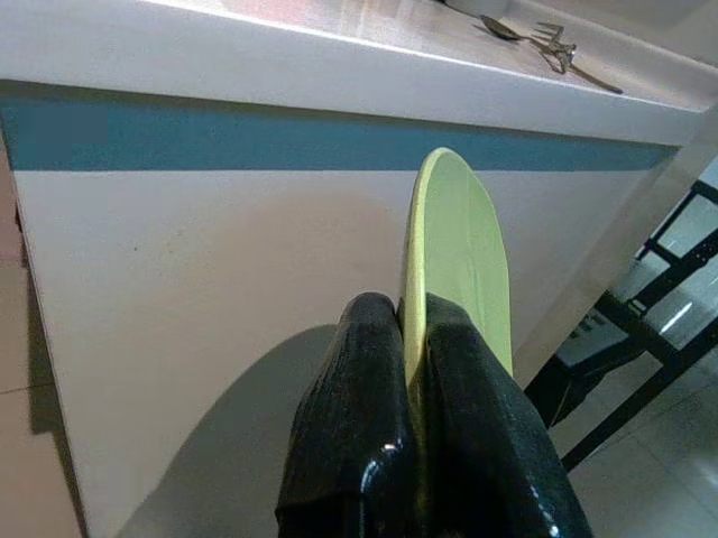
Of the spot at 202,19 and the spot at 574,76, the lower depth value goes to the spot at 202,19.
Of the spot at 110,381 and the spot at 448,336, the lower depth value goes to the spot at 448,336.
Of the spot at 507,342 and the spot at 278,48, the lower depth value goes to the spot at 278,48.
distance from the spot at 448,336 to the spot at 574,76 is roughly 38.0 centimeters
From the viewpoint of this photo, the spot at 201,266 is 28.1 centimeters away.
